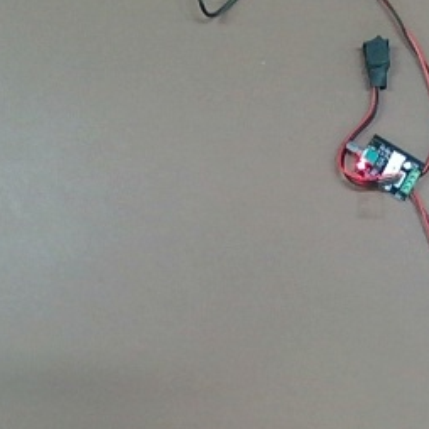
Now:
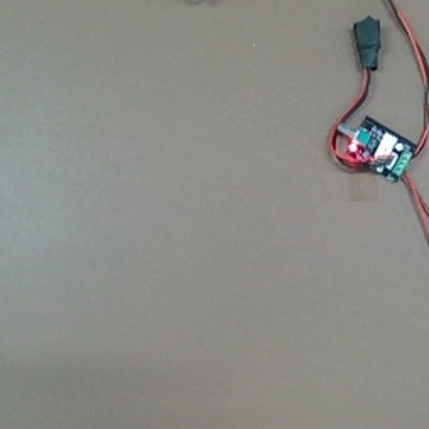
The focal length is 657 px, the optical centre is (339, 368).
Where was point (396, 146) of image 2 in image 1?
[404, 164]
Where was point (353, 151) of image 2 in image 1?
[362, 169]
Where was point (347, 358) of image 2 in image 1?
[353, 376]
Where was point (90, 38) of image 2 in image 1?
[100, 54]
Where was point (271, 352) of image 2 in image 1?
[277, 368]
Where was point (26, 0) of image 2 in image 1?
[37, 17]
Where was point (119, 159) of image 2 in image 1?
[127, 175]
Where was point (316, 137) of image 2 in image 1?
[325, 155]
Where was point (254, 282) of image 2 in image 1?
[261, 299]
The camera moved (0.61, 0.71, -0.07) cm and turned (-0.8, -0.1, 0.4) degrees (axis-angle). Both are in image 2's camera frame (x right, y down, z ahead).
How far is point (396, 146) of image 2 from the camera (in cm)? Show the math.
Same point in image 1: (404, 164)
Lens distortion: small
Corrected for the turn = (404, 164) rotated by (0.8, 0.1, -0.4) degrees = (404, 153)
Disparity in x = 404 - 396 = 8 px, too small to triangulate
Depth ≈ 53.1 cm
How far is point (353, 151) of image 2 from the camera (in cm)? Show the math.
Same point in image 1: (362, 169)
Lens distortion: small
Corrected for the turn = (362, 169) rotated by (0.8, 0.1, -0.4) degrees = (362, 159)
Disparity in x = 362 - 353 = 9 px, too small to triangulate
Depth ≈ 53.3 cm
